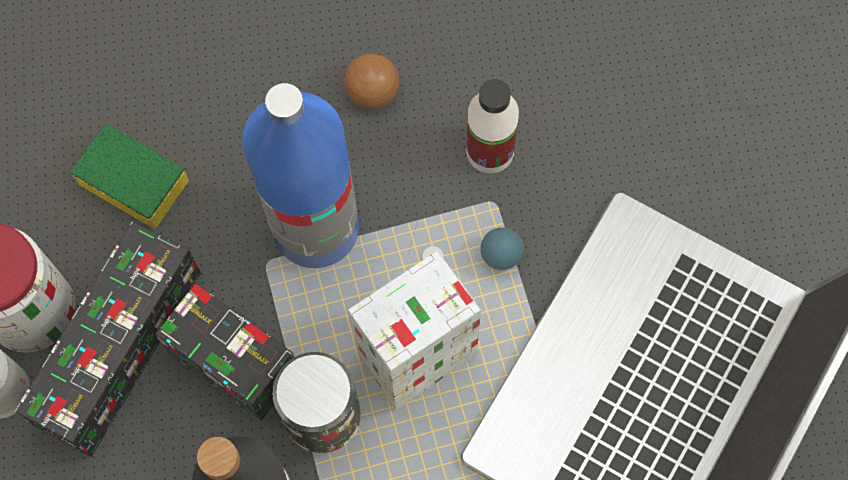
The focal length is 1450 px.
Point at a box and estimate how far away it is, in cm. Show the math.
Pixel: (109, 339)
Edge pixels: (52, 435), (169, 240)
Size in pixels = sqrt((169 - 52)^2 + (435 - 240)^2) = 227 px
Physical size ≈ 21.2 cm
Depth = focal length * physical size / size in pixels = 1450 * 21.2 / 227 = 135.4 cm
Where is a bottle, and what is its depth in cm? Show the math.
Pixel: (492, 127)
Edge pixels: (467, 124), (516, 127)
Size in pixels = sqrt((516 - 467)^2 + (127 - 124)^2) = 49 px
Physical size ≈ 4.7 cm
Depth = focal length * physical size / size in pixels = 1450 * 4.7 / 49 = 139.1 cm
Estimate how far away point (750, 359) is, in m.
1.406
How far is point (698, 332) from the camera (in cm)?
141.5
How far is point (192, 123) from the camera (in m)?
1.510
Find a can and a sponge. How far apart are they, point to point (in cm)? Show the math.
Can: at (317, 402), depth ≈ 129.9 cm
Sponge: at (130, 175), depth ≈ 145.4 cm
Gap across the image ≈ 29.0 cm
Depth gap = 145.4 - 129.9 = 15.5 cm
Straight-line distance = sqrt(gap across the image^2 + depth gap^2) = sqrt(29.0^2 + 15.5^2) = 32.9 cm
